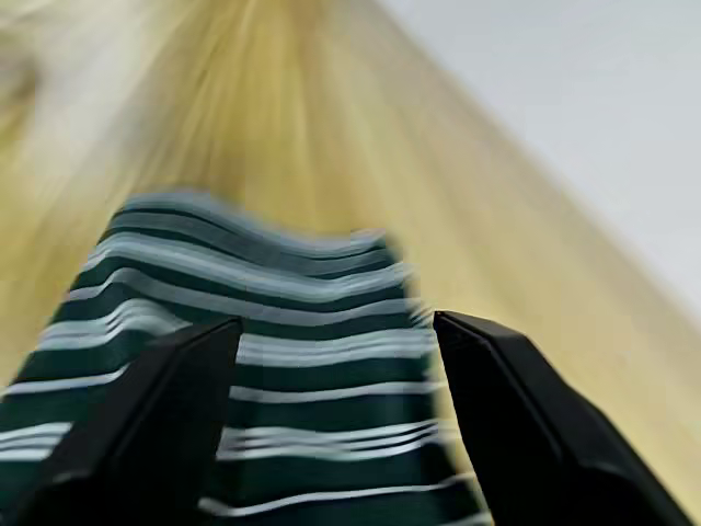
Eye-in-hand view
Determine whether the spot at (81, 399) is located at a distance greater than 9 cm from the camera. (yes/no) Yes
